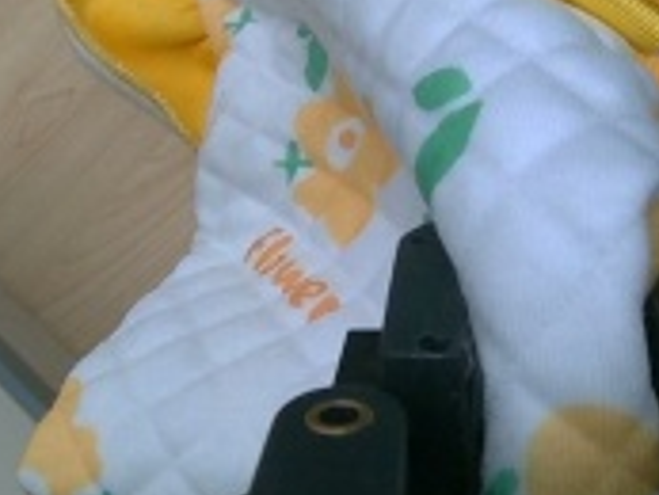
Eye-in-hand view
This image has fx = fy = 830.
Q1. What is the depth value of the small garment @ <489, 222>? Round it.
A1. 8 cm.

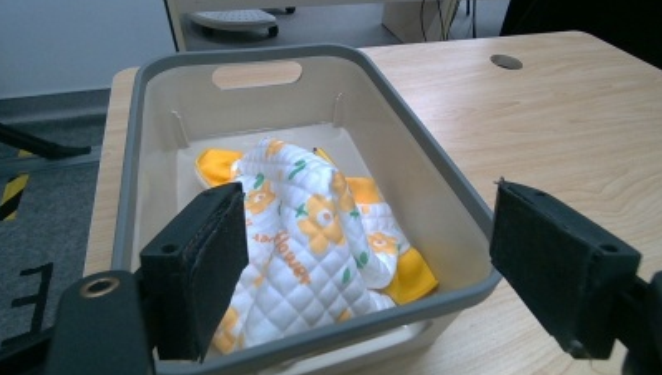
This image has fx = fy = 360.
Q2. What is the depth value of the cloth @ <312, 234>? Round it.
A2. 18 cm.

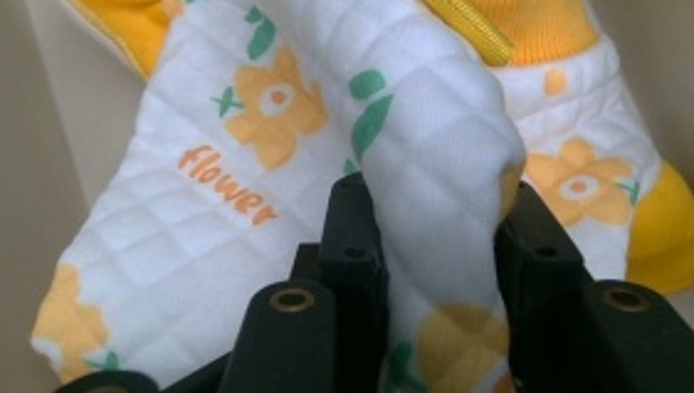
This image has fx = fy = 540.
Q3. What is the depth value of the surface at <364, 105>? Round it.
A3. 8 cm.

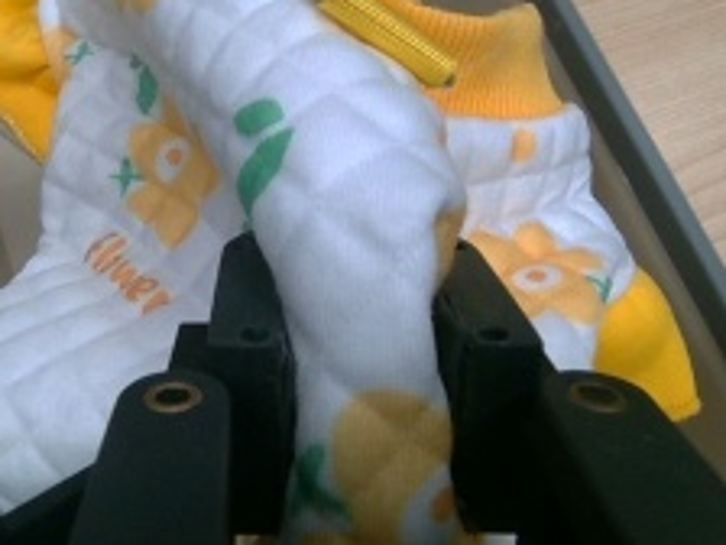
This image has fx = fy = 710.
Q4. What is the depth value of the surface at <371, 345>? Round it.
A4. 8 cm.

